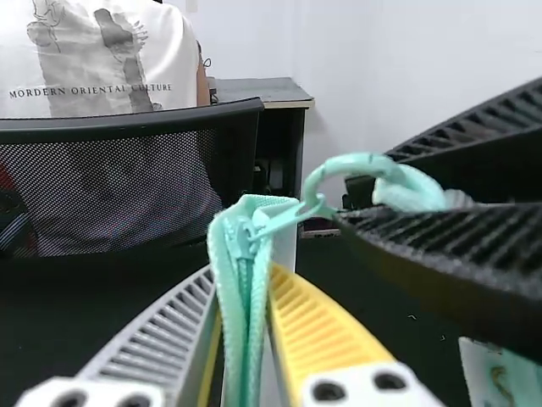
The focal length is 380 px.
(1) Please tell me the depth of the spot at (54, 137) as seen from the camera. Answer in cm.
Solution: 48.1 cm
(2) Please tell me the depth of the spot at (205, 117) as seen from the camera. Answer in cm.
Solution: 52.2 cm
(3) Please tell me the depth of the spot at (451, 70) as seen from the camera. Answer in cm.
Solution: 112.1 cm
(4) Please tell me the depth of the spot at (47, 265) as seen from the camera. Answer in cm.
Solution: 43.3 cm
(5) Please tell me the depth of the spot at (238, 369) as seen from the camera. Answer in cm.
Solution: 9.6 cm
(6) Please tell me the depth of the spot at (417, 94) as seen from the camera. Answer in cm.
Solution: 130.0 cm
